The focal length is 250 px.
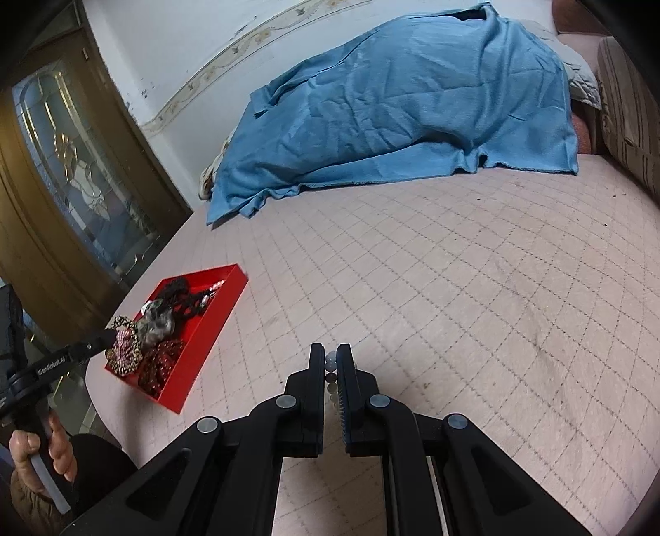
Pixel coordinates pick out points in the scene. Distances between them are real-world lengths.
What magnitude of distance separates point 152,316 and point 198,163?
43.02 inches

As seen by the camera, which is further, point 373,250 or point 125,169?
point 125,169

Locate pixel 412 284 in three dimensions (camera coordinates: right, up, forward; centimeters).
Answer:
(9.4, 0.0, 26.3)

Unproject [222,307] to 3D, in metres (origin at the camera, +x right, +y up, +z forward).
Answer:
(-0.145, -0.033, 0.337)

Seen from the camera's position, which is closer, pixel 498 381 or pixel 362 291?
pixel 498 381

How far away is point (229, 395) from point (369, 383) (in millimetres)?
215

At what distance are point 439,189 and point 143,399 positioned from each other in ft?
1.894

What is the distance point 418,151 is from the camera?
44.5cm

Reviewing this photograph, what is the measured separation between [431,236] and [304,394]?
0.284 m

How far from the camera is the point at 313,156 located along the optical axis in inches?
21.11

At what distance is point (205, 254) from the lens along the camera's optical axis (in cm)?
55.4

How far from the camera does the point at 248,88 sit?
73.9 centimetres

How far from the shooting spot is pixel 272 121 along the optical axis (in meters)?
0.637

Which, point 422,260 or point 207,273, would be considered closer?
point 422,260

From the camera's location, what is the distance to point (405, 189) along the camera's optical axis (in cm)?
41.5

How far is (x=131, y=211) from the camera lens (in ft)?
3.080

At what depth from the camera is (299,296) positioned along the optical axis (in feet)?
1.049

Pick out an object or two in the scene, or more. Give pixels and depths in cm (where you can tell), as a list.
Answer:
- pale bead bracelet [331, 360]
- red tray [215, 330]: 31.8 cm
- glass-panelled wooden door [62, 164]
- bed [453, 268]: 25.4 cm
